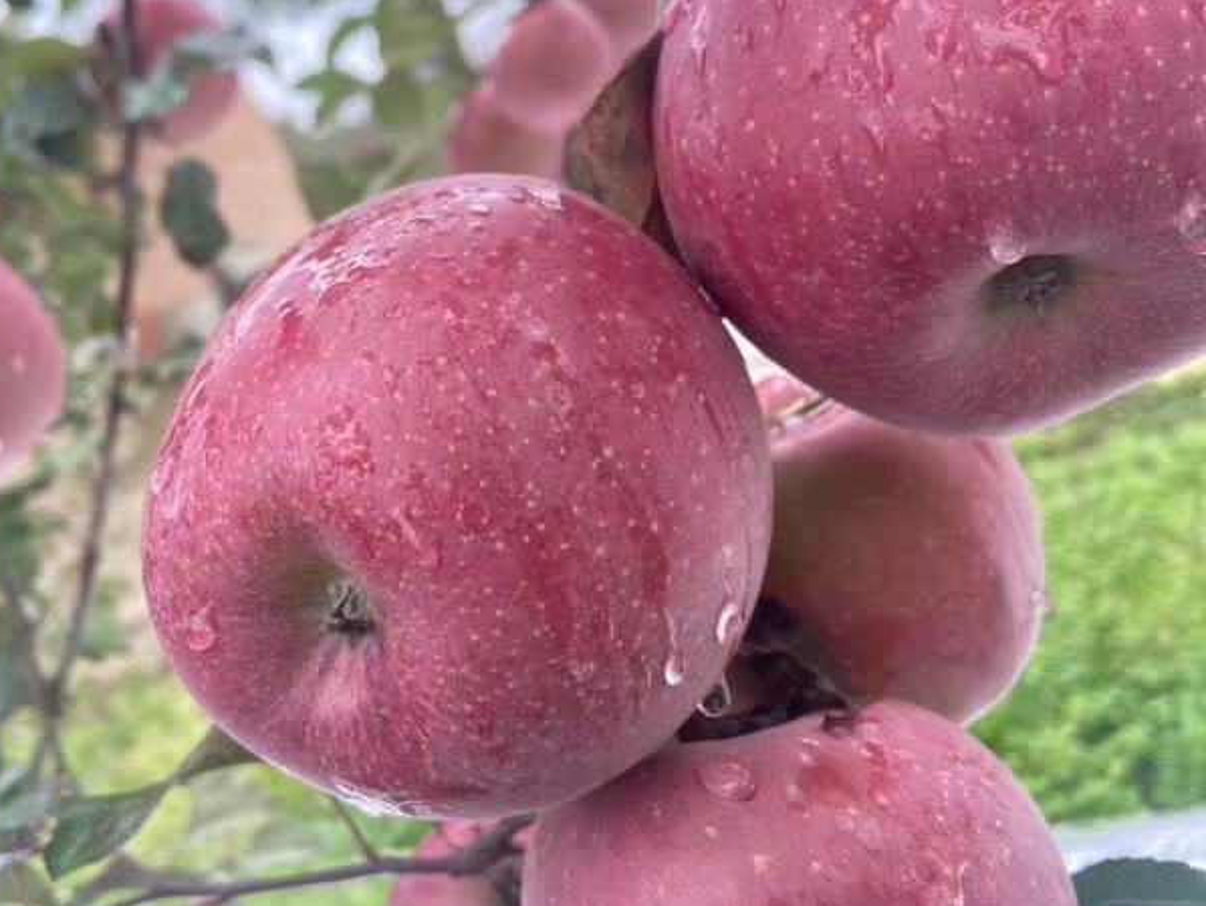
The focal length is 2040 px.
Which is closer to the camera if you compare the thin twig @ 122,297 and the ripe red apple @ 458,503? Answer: Pretty sure it's the ripe red apple.
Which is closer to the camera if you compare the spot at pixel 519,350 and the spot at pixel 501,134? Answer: Pretty sure it's the spot at pixel 519,350.
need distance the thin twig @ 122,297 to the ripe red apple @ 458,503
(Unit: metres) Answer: Roughly 0.333 m.
